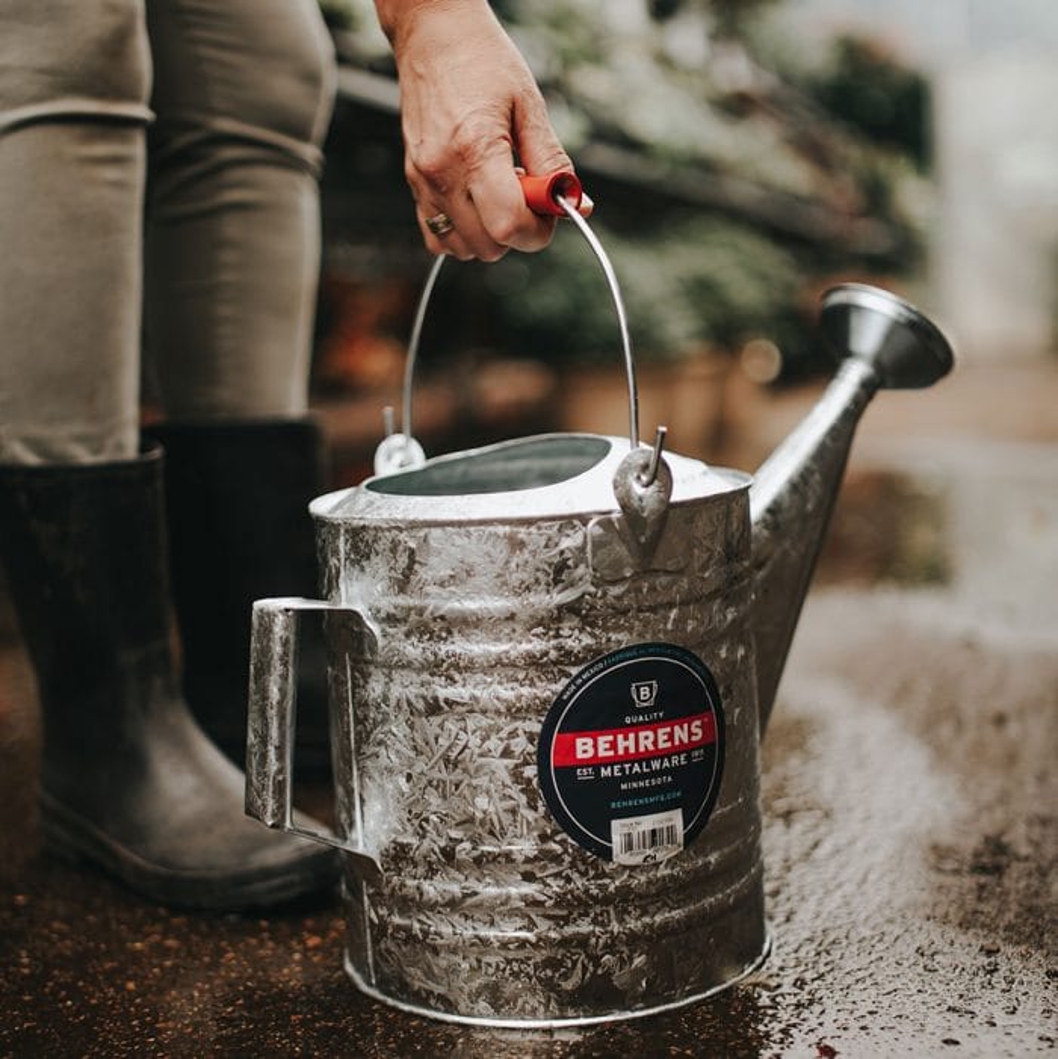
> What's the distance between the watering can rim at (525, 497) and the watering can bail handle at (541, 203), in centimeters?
I'd say 15.7 cm.
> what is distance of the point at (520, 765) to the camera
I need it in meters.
The depth is 1.086 m.
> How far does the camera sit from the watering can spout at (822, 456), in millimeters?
Depth: 1255 mm.
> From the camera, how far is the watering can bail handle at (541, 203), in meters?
I'd say 1.109 m.
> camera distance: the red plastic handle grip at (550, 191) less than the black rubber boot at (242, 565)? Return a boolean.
true
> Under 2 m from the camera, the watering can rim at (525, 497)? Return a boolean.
true
